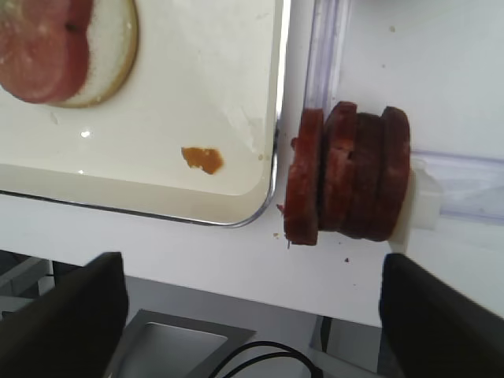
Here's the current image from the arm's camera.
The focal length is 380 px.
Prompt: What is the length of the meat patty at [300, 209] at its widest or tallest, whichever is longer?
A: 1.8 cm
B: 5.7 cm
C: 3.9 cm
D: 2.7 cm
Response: B

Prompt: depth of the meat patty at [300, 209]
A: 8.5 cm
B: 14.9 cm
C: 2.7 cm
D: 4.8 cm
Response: B

